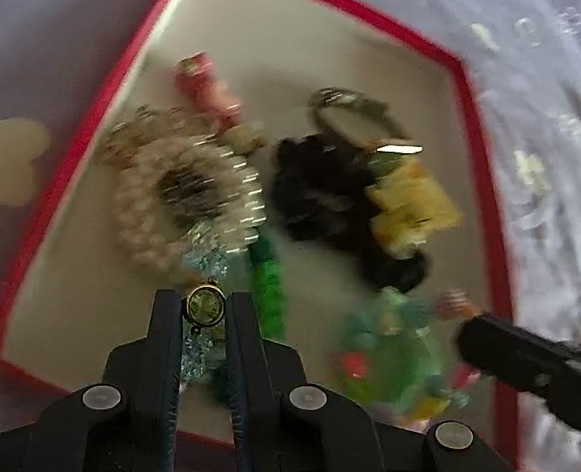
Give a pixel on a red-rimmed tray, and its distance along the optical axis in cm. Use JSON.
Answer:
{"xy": [484, 171], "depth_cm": 27.6}

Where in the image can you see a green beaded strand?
(268,288)

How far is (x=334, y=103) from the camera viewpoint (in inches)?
10.68

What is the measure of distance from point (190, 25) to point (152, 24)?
4.1cm

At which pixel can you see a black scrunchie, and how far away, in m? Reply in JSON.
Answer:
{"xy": [313, 187], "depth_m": 0.212}

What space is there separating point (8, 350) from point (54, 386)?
0.089 ft

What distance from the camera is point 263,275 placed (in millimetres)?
179

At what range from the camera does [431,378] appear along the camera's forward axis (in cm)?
18.7

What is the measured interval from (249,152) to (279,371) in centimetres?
14.7

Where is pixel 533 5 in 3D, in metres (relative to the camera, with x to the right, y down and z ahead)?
(0.337, -0.287, 0.527)

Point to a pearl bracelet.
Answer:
[150, 218]

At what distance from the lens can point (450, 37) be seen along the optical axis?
1.245 feet

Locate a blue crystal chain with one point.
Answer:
[198,351]

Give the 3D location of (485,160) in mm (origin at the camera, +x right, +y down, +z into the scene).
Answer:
(122, -43, 277)

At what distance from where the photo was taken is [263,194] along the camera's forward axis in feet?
0.712

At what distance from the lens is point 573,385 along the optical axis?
0.139m

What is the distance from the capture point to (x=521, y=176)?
348mm

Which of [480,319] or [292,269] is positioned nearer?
[480,319]

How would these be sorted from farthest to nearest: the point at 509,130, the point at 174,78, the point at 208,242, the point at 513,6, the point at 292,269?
1. the point at 513,6
2. the point at 509,130
3. the point at 174,78
4. the point at 292,269
5. the point at 208,242

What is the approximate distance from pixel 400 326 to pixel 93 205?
0.130m

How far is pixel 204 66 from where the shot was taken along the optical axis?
8.74 inches

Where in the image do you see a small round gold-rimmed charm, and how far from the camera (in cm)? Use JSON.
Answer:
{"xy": [204, 303], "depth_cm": 12.6}

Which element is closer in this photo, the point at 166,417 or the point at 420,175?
the point at 166,417
